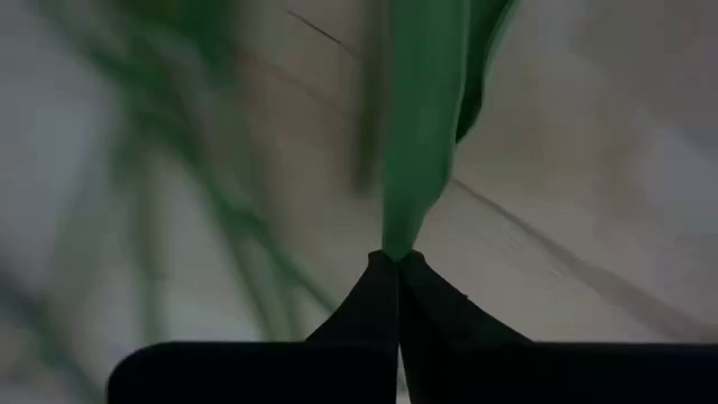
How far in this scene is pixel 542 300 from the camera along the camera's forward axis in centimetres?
13.4

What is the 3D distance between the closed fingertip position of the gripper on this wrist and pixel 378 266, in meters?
0.020

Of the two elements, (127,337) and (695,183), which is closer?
(695,183)

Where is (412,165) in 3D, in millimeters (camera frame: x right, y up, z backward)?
(16, 12, -114)

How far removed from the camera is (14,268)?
0.474 ft

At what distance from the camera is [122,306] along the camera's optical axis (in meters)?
0.149

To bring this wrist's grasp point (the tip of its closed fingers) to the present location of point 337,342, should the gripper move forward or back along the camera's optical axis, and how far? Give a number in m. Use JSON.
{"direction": "back", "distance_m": 0.052}

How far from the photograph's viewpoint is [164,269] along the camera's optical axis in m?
0.140

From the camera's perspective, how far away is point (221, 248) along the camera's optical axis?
0.439 ft

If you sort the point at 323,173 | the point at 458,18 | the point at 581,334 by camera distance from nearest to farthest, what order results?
the point at 458,18 < the point at 323,173 < the point at 581,334

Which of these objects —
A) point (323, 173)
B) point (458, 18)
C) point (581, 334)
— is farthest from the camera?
point (581, 334)

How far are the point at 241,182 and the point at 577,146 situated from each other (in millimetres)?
107

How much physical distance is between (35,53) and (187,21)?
5.0 centimetres

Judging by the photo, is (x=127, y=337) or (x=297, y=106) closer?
(x=297, y=106)

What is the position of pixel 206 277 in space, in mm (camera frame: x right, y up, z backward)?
(-60, -28, -140)

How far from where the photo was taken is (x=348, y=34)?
102 mm

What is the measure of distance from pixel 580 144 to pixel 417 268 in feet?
0.215

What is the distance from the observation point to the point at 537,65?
0.333 ft

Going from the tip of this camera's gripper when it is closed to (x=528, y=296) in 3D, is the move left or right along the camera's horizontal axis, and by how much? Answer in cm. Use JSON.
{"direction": "right", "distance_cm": 5.1}

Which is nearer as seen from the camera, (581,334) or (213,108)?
(213,108)

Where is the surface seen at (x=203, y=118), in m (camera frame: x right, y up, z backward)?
(-0.050, 0.027, -0.114)

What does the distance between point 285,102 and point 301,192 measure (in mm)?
30

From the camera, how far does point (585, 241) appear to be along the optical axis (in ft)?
0.404

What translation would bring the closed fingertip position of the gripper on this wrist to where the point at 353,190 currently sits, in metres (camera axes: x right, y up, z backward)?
(-0.013, 0.023, -0.012)

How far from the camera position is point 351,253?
0.131 m

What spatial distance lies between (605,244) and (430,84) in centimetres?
8.1

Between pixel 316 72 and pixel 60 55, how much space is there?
0.079 meters
